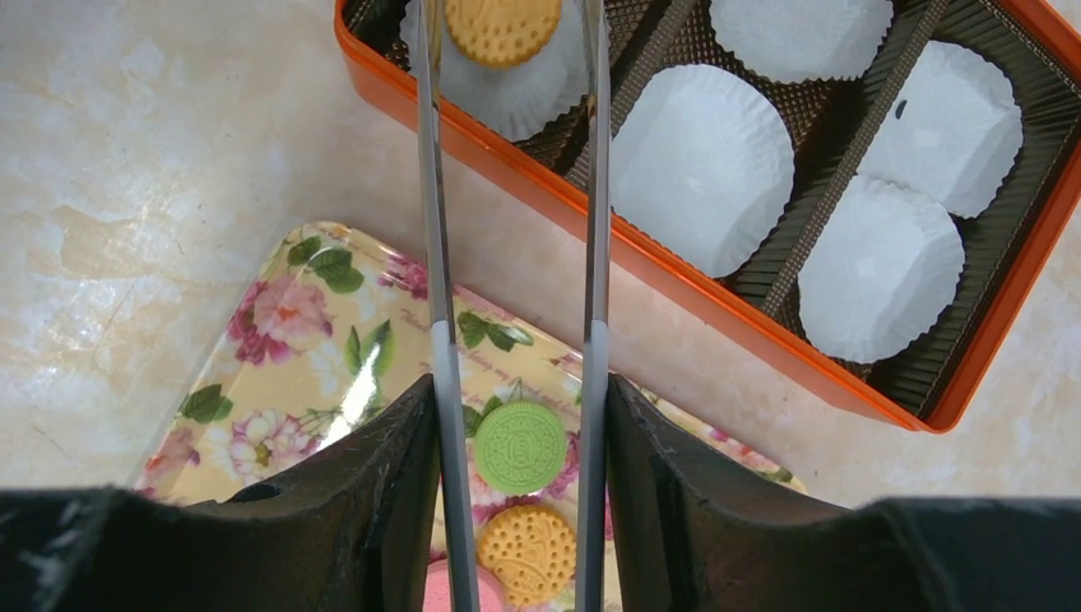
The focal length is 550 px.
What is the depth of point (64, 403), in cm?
22.9
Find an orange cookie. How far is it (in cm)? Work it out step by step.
Pixel: (527, 548)
Edge pixels: (497, 576), (567, 525)
Size in pixels = √((567 − 497)² + (576 − 525)²) = 87 px
Physical size ≈ 4.0 cm
Depth = focal length × physical size / size in pixels = 550 × 4.0 / 87 = 25.3 cm
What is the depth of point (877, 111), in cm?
25.1
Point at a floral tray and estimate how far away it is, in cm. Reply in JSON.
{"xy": [332, 309], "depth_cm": 24.6}
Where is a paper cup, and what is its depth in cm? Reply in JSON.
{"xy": [704, 166], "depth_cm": 27.5}
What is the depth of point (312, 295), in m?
0.245
